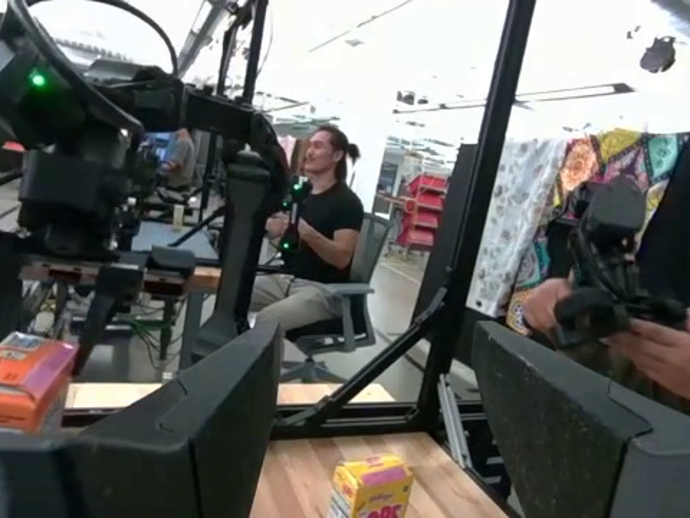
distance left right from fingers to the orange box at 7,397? left: 18.5 cm
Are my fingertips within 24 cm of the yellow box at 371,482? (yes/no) no
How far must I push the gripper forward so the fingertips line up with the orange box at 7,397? 10.6 cm
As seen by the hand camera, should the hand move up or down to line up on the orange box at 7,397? down
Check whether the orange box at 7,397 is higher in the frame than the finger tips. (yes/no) no
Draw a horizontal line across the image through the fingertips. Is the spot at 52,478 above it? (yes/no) no
